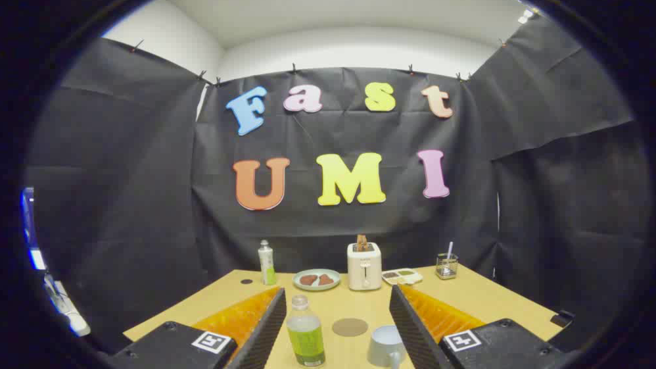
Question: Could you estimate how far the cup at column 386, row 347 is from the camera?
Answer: Around 25.8 centimeters

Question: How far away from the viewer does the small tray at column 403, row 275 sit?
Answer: Around 76.7 centimeters

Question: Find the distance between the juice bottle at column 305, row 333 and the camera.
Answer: Around 26.1 centimeters

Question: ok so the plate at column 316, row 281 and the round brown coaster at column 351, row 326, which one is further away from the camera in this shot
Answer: The plate

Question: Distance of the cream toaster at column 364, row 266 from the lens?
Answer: Around 70.1 centimeters

